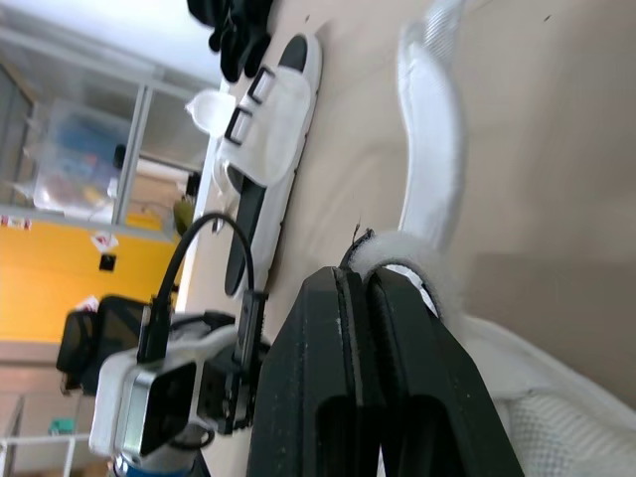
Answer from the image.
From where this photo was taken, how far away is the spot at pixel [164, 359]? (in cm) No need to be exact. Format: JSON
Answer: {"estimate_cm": 21}
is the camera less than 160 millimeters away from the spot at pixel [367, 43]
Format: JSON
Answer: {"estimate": false}
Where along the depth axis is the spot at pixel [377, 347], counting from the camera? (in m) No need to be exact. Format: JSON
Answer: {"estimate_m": 0.07}
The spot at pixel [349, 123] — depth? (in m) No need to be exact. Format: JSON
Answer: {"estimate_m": 0.30}
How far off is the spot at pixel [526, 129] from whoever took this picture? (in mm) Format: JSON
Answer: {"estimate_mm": 158}
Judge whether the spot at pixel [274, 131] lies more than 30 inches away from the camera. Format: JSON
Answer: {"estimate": false}
